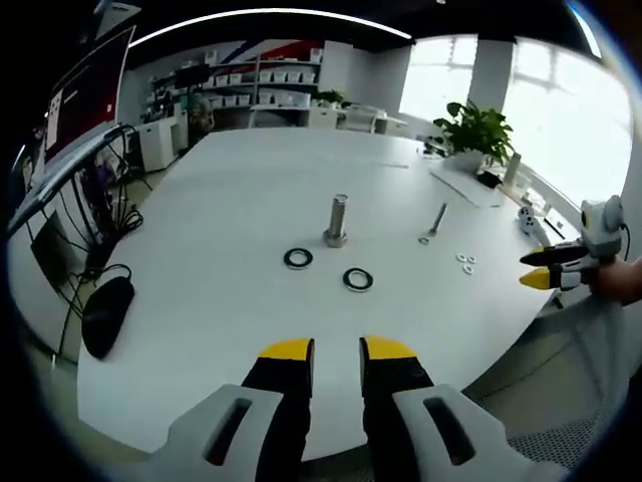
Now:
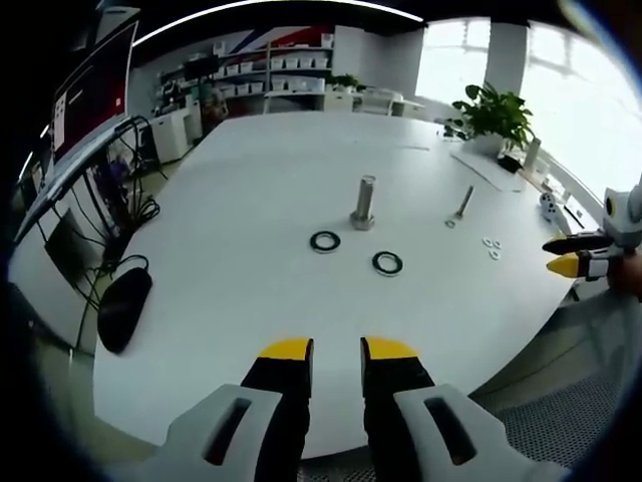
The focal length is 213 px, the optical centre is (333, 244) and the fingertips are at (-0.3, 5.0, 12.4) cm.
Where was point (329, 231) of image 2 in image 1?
[302, 248]
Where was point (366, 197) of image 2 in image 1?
[338, 215]
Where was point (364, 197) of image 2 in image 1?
[336, 215]
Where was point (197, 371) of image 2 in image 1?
[181, 379]
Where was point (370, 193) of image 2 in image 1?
[342, 211]
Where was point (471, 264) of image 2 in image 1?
[444, 279]
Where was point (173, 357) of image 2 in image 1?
[156, 365]
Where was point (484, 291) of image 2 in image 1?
[456, 305]
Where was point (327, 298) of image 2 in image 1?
[298, 313]
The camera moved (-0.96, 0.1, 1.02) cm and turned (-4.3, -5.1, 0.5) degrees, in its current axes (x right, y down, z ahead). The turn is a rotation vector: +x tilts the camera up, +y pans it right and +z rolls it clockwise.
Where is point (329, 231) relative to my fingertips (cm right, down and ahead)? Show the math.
Same point in image 1: (302, 248)
Lens distortion: small
Without the rotation = (302, 248) rotated by (4.3, 5.1, -0.5) degrees = (321, 232)
Parallax in x = 321 - 329 = -8 px, too small to triangulate
Depth by eye ≈ 27.1 cm
Right of the camera = (x - centre x) · depth / focal length = (329 - 333) · 27.1 / 213 = -0.5 cm
Down from the camera = (y - centre y) · depth / focal length = (231 - 244) · 27.1 / 213 = -1.7 cm
Offset = (right, down, depth) - fingertips = (-0.5, -1.7, 27.1) - (-0.3, 5.0, 12.4) = (-0.2, -6.7, 14.7) cm
Between the fingers? no
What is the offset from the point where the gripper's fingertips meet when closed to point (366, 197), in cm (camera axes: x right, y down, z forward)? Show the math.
Same point in image 1: (338, 215)
Lens distortion: small
Without the rotation = (338, 215) rotated by (4.3, 5.1, -0.5) degrees = (357, 198)
Parallax in x = 357 - 366 = -9 px, too small to triangulate
Depth by eye ≈ 24.8 cm
Right of the camera ≈ 4.0 cm
Down from the camera ≈ -5.6 cm
Offset = (right, down, depth) - fingertips = (4.0, -5.6, 24.8) - (-0.3, 5.0, 12.4) = (4.3, -10.6, 12.4) cm
Between the fingers? no
